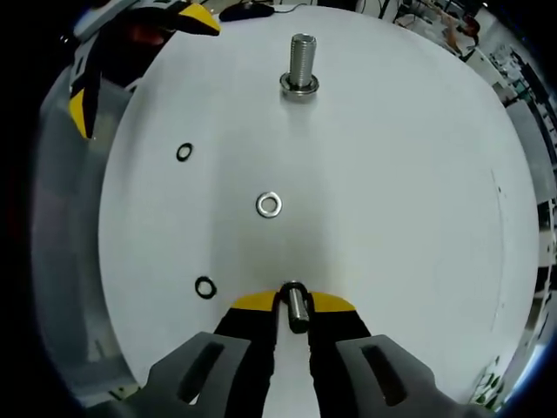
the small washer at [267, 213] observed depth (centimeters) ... 13.6
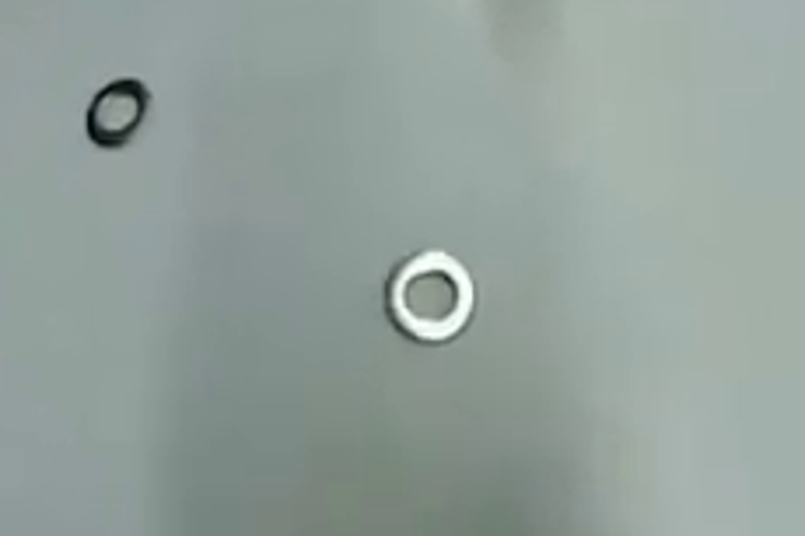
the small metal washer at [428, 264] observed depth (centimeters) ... 16.3
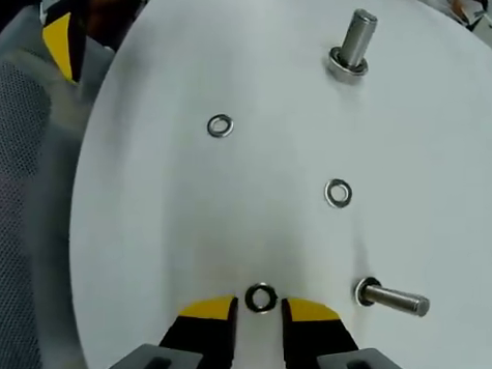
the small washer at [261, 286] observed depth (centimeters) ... 12.5
